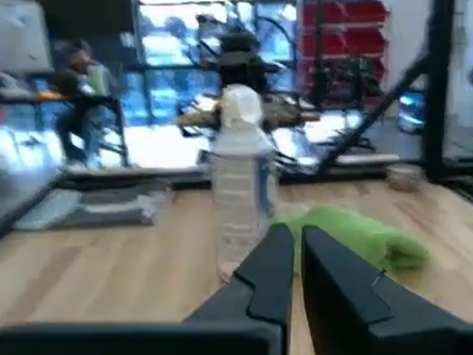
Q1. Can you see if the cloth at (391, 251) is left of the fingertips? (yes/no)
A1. No

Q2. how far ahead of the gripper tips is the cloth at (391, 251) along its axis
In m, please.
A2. 0.294

